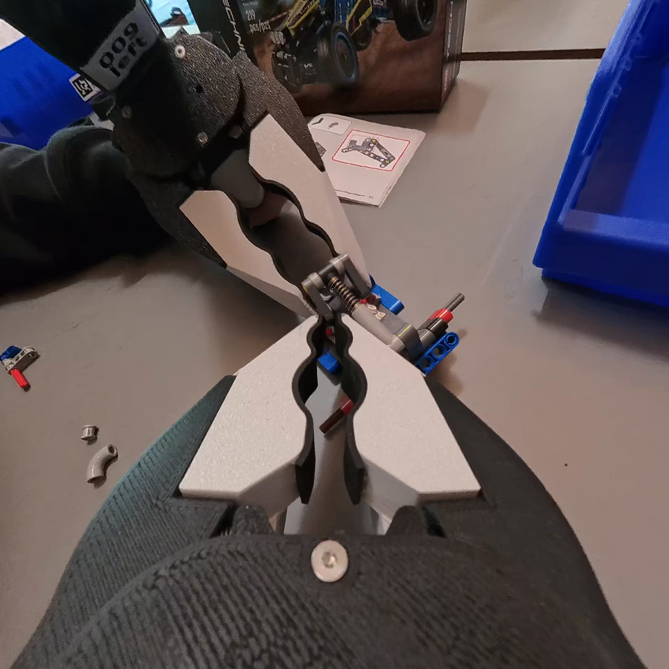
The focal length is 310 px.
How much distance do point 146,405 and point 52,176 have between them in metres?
0.192

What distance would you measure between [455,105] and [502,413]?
0.992ft

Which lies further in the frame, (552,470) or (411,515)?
(552,470)

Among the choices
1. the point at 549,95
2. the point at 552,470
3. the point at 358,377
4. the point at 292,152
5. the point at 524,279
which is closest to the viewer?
the point at 358,377

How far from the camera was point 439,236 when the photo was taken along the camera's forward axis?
0.224m

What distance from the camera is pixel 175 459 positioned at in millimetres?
68

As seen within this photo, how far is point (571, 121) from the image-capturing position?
258mm

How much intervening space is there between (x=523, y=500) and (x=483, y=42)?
483mm

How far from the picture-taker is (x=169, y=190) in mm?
171

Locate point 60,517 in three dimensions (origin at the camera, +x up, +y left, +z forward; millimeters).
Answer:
(-105, 156, 170)

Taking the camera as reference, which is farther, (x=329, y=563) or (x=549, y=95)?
(x=549, y=95)

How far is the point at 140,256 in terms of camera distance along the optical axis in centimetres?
28.8

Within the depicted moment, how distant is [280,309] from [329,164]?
0.157m

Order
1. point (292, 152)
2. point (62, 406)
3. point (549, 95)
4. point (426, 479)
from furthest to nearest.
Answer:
point (549, 95) > point (62, 406) > point (292, 152) > point (426, 479)

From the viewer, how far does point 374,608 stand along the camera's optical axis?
0.142 feet

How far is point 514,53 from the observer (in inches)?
13.20

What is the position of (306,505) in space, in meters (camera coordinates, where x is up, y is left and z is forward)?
(-0.084, 0.014, 0.148)

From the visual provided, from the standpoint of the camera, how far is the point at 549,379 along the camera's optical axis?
15.7 centimetres

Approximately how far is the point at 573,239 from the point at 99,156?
31.4 centimetres

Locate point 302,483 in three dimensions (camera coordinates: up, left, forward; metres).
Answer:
(-0.036, 0.008, 0.074)

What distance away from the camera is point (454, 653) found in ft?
0.130

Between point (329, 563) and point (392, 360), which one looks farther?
point (392, 360)

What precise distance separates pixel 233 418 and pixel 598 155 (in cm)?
29.8
